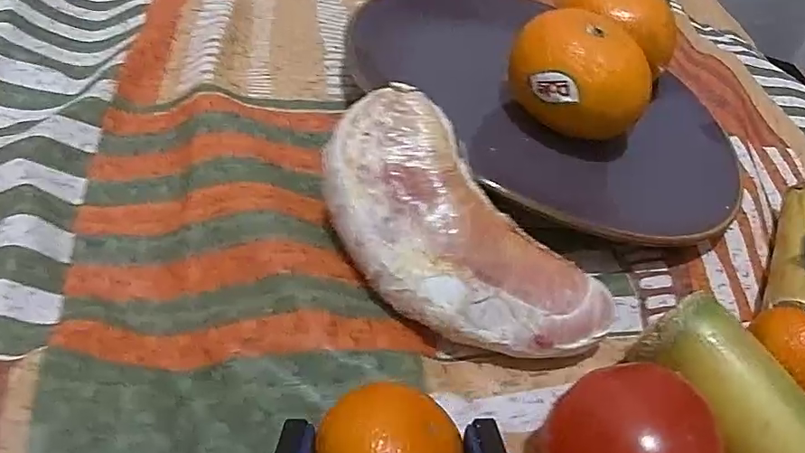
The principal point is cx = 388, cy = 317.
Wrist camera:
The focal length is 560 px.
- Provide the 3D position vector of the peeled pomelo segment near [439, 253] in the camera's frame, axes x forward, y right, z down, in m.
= [0.157, 0.013, -0.012]
